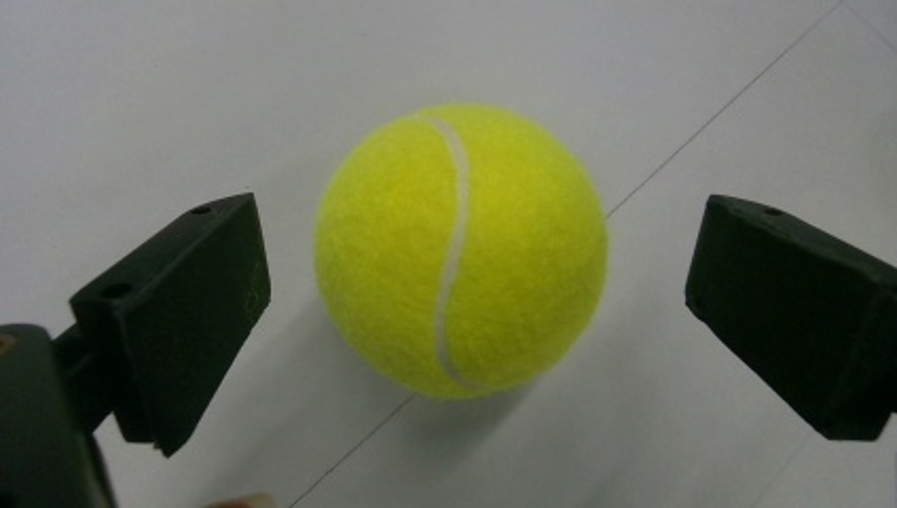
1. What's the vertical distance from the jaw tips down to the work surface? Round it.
0.04 m
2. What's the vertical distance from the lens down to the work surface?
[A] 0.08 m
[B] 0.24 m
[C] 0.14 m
[C]
